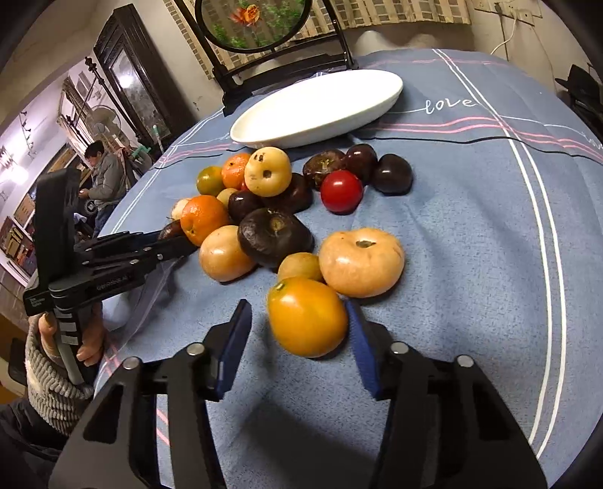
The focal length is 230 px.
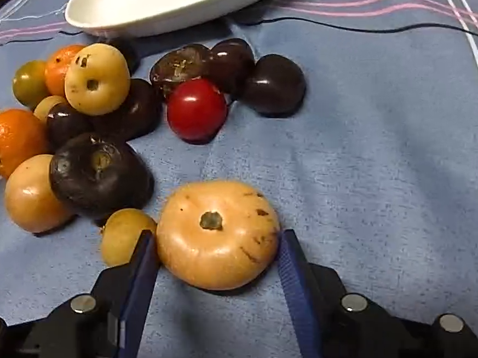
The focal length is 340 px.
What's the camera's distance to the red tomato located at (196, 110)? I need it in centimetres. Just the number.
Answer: 16.0
